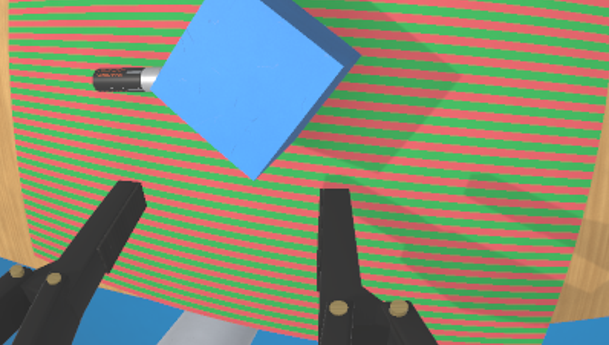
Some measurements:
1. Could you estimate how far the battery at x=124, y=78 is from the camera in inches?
9.1 inches
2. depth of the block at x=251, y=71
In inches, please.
6.5 inches
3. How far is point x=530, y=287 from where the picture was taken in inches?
9.0 inches
